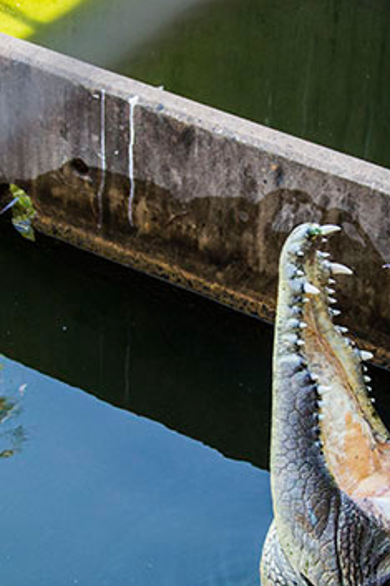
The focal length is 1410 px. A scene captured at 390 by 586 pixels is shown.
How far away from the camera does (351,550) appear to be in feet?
13.5

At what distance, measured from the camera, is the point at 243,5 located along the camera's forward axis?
32.1 ft

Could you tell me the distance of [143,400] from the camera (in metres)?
6.75

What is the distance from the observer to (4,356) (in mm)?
6890

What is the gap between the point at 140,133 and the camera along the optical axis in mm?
6800

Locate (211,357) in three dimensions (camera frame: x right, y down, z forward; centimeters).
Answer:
(8, 32, 692)

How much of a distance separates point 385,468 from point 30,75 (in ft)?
11.0

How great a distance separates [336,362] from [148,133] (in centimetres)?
267

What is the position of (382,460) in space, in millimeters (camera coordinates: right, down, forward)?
(583, 521, 4362)

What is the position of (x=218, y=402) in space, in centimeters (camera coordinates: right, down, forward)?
(11, 53, 676)

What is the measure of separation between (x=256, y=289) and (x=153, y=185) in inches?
28.3

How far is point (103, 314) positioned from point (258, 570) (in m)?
1.93

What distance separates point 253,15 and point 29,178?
3028 millimetres

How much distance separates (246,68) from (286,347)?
5.36 metres

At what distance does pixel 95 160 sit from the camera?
7.01 m

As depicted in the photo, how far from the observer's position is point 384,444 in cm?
440

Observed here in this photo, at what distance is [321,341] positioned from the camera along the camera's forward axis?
14.4ft

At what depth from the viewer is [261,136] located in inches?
258
